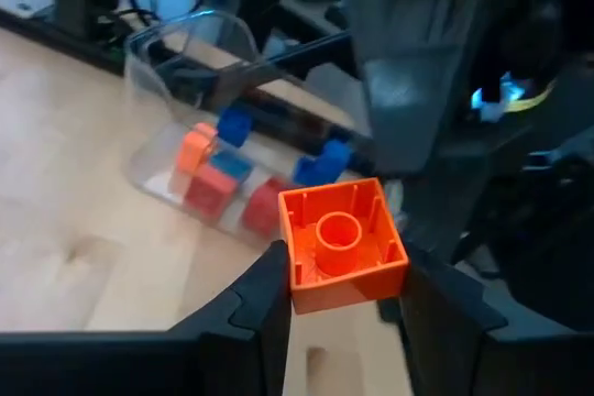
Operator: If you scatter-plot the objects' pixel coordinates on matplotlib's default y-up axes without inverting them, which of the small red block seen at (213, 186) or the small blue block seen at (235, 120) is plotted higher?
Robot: the small red block
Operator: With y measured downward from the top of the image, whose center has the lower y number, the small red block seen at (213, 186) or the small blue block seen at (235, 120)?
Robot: the small blue block
